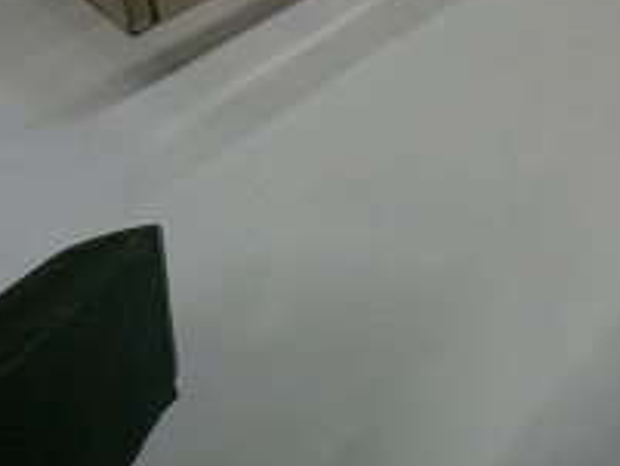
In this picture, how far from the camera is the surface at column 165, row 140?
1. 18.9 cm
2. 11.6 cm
1
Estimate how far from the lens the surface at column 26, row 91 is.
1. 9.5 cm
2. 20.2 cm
2
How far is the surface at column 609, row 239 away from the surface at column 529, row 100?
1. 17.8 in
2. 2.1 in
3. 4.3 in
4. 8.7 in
2
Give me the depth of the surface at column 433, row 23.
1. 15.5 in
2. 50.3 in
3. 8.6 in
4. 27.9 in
3
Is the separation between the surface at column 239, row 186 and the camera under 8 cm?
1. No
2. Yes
1
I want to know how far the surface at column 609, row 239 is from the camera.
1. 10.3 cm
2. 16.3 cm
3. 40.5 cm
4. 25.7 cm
2
